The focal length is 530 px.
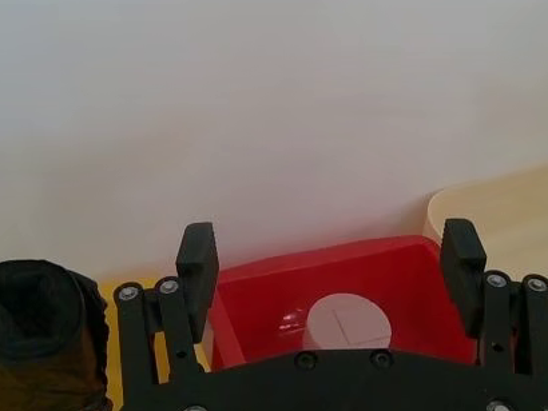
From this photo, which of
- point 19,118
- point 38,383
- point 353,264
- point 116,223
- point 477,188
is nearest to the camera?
point 38,383

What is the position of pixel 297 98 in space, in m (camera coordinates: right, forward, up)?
(0.015, 0.334, 0.069)

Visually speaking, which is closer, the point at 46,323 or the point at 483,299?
the point at 483,299

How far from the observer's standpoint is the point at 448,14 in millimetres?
340

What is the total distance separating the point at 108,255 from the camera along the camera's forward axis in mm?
337

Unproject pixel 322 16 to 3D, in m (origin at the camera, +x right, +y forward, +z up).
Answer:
(0.029, 0.310, 0.114)

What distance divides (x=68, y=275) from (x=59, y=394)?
4.3 cm

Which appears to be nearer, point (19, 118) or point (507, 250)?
point (19, 118)

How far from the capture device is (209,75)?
0.30 m

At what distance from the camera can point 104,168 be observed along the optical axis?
30.5 centimetres

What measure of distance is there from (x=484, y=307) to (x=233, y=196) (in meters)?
0.23

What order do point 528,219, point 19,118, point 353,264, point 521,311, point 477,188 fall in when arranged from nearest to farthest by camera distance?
point 521,311, point 19,118, point 353,264, point 477,188, point 528,219

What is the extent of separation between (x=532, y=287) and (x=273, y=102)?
0.22 meters

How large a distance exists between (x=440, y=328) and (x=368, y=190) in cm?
11.6

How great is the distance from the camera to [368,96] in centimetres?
35.3

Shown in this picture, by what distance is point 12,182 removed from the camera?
28.6cm

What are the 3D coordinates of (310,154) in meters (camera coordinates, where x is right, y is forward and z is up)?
(0.026, 0.361, 0.036)

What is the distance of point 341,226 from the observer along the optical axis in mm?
416

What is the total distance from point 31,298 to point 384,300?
0.27m

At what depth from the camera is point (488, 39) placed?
0.37m

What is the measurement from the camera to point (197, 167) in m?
0.33

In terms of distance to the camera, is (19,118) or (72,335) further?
(19,118)

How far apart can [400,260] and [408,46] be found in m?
0.15
